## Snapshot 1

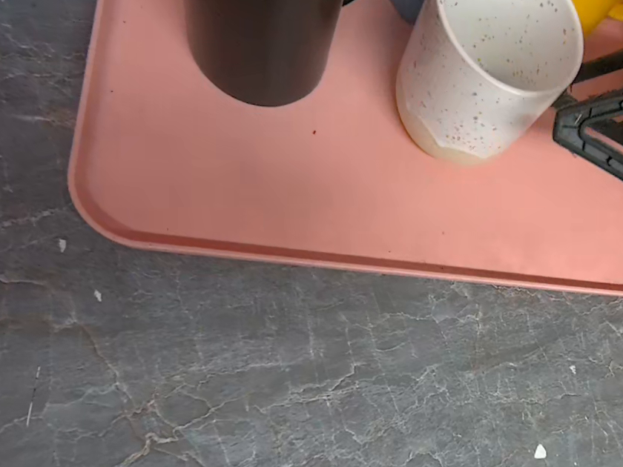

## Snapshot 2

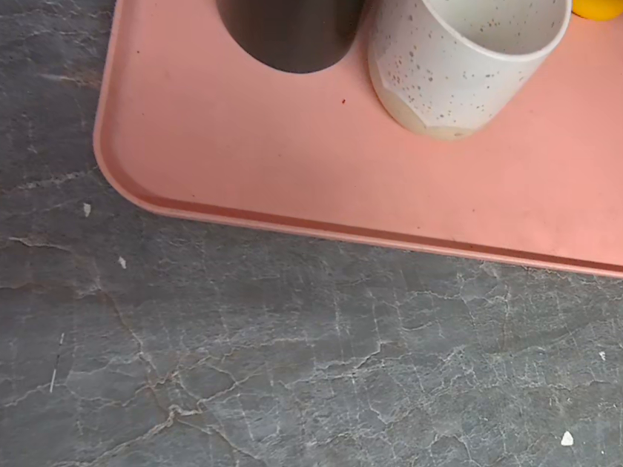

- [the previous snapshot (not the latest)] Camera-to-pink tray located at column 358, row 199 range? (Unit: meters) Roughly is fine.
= 0.32
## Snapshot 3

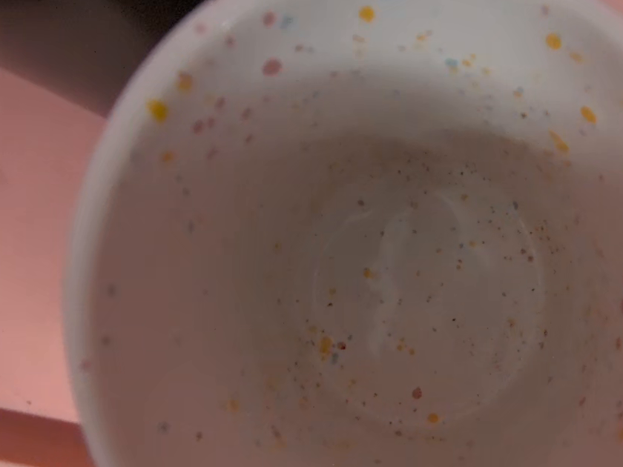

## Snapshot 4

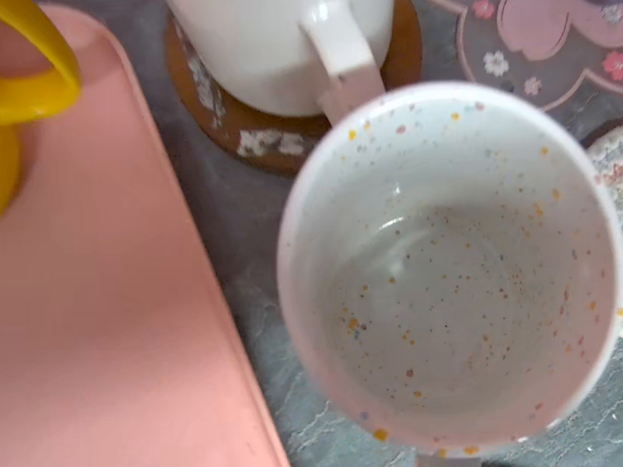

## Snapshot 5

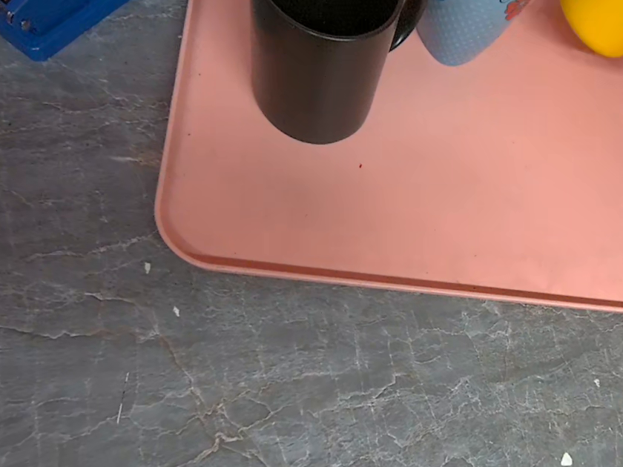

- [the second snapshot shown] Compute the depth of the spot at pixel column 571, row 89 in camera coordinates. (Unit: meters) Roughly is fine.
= 0.34
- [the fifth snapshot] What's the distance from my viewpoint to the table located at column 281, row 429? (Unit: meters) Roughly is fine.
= 0.30
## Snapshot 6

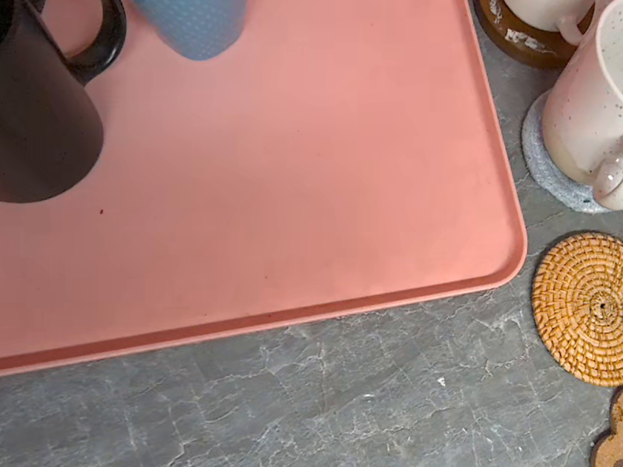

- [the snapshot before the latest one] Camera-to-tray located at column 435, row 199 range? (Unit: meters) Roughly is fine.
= 0.36
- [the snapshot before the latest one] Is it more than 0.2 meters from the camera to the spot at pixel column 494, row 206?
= Yes.
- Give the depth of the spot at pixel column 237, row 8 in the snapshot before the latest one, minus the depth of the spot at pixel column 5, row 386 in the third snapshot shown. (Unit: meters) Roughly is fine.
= 0.21
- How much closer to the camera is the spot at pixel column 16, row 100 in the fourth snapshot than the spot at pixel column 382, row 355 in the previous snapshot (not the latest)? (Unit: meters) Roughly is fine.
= 0.10
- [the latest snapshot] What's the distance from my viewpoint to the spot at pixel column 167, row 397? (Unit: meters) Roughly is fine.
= 0.31
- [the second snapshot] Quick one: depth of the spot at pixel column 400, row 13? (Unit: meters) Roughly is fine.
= 0.26
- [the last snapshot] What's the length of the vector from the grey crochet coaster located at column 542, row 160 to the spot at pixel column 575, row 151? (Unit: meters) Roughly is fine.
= 0.04
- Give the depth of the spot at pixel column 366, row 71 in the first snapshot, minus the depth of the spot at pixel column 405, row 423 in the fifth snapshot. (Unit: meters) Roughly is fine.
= 0.05
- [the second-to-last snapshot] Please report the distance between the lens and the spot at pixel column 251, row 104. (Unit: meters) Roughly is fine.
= 0.37
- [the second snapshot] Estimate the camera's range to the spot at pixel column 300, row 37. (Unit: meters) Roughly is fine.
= 0.29
